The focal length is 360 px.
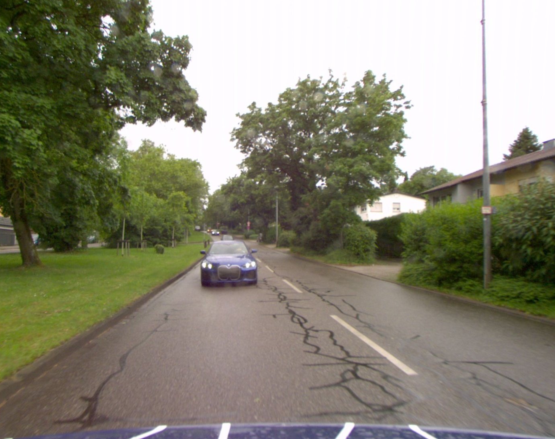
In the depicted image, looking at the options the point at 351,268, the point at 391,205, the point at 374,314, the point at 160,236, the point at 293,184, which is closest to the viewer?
the point at 374,314

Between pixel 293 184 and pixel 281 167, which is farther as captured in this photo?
pixel 293 184

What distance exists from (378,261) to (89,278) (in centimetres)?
1798

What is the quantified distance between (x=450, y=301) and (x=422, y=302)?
96 cm

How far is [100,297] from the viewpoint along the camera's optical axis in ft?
28.3

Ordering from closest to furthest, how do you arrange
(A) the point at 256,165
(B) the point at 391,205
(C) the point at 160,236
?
(A) the point at 256,165 < (C) the point at 160,236 < (B) the point at 391,205

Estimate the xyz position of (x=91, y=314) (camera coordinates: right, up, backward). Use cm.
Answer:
(-378, -190, -682)

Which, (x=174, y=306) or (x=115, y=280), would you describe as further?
(x=115, y=280)

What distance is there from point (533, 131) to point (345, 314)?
185 ft

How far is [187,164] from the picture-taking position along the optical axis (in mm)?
66317

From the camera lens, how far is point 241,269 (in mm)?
12136

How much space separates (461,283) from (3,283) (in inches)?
530

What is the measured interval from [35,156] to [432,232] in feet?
36.4

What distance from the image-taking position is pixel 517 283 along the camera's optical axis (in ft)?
32.5

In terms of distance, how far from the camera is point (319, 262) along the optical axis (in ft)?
78.1

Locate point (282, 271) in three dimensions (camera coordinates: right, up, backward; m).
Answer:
(0.10, -2.48, -17.50)

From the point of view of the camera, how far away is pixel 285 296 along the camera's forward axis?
1009 cm

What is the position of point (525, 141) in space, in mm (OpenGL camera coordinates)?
(31570, 9876, -53277)

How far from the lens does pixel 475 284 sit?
10.7 metres

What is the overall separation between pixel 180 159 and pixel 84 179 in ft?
178

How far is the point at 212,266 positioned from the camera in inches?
443

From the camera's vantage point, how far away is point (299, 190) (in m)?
36.8

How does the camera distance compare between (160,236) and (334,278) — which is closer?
(334,278)
